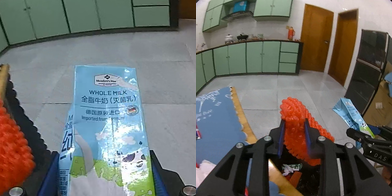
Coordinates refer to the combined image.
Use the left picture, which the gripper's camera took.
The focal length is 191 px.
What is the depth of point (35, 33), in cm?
214.5
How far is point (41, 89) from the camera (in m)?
1.335
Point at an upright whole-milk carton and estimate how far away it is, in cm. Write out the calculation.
Pixel: (105, 129)
Endpoints: (61, 150), (148, 149)
Apparent size = √((148 - 61)² + (150 - 149)²) = 87 px
True size ≈ 5.1 cm
Distance = focal length · true size / apparent size = 191 · 5.1 / 87 = 11.2 cm
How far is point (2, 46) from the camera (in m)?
2.180
